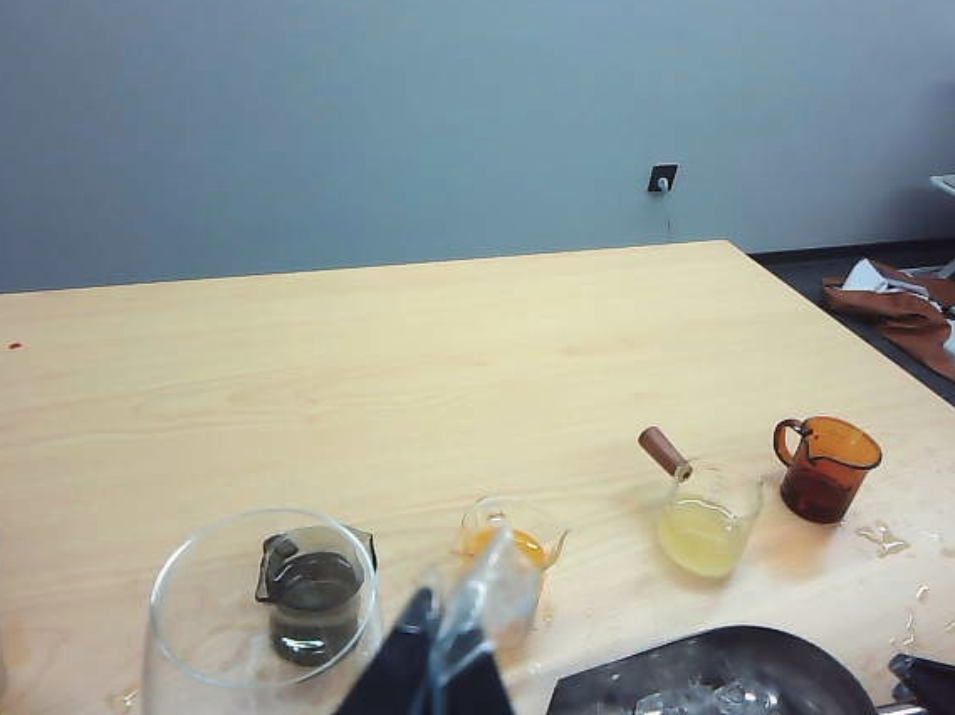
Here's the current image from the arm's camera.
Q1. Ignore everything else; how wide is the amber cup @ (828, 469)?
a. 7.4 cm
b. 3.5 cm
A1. a.

